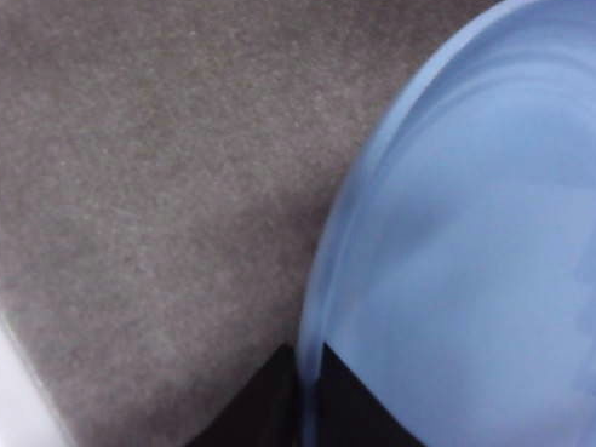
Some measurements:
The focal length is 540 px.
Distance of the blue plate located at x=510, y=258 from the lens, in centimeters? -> 15.4 centimeters.
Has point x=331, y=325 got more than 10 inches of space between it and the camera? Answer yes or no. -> No.
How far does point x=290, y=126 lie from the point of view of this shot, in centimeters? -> 17.5 centimeters.
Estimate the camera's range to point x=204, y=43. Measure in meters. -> 0.171 meters.
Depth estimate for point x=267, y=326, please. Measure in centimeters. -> 17.0 centimeters.
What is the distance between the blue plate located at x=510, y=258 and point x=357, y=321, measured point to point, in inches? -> 2.0 inches.
